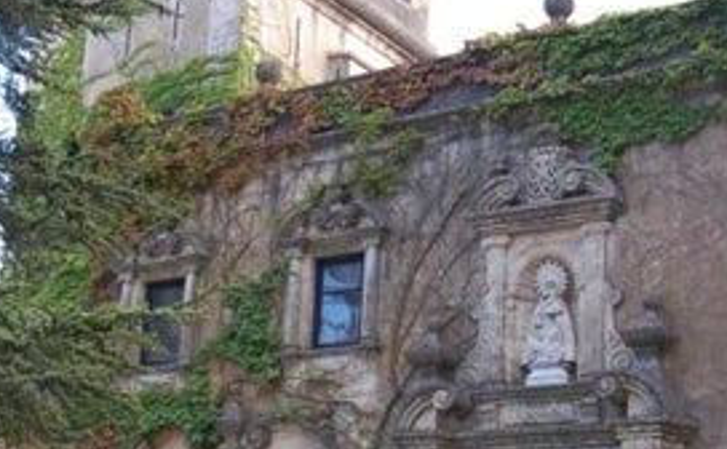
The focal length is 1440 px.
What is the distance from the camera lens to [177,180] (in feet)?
52.9

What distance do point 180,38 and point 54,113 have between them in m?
2.46

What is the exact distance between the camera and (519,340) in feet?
43.5

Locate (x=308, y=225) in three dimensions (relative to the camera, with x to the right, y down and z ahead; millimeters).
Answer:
(-559, 19, 14998)

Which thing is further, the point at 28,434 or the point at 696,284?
the point at 696,284

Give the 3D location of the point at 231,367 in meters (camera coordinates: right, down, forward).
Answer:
(-1.37, 1.49, 15.07)

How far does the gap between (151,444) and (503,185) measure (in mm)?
4752

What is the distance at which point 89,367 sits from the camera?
6.85 m

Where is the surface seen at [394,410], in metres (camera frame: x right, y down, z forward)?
(0.29, 1.77, 13.68)

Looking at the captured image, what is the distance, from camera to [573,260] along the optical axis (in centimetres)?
1323

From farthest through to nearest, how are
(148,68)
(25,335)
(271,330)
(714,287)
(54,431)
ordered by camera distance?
1. (148,68)
2. (271,330)
3. (714,287)
4. (54,431)
5. (25,335)

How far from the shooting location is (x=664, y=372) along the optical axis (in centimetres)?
1229

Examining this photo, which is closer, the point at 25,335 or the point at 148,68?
the point at 25,335

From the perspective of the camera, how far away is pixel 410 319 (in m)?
14.0

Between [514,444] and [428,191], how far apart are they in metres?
2.91

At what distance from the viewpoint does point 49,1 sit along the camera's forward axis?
7.77 metres

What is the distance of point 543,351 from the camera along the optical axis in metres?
13.0

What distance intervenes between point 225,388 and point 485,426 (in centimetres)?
321

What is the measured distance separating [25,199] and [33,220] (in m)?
0.26

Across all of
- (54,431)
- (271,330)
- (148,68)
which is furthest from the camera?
(148,68)

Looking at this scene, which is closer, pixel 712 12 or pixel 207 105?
pixel 712 12

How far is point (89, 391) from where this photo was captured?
6939 mm

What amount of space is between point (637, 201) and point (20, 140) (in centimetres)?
663
